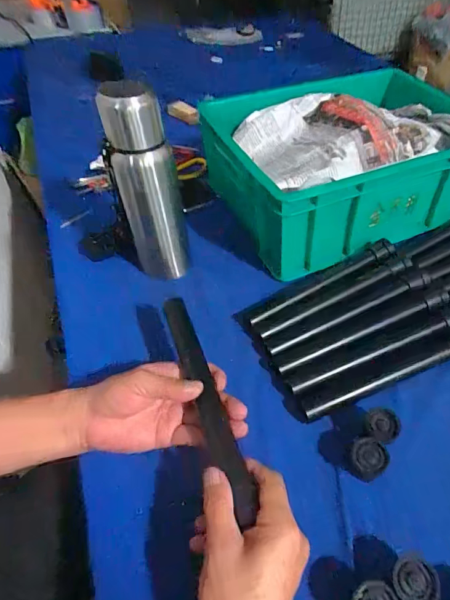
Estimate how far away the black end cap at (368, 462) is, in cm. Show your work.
Endpoints: (367, 436), (367, 482)
True size ≈ 4.3 cm
Apparent size = 482 - 436 = 46 px
Focal length ≈ 390 px
Distance = focal length × true size / apparent size = 390 × 4.3 / 46 = 36.5 cm
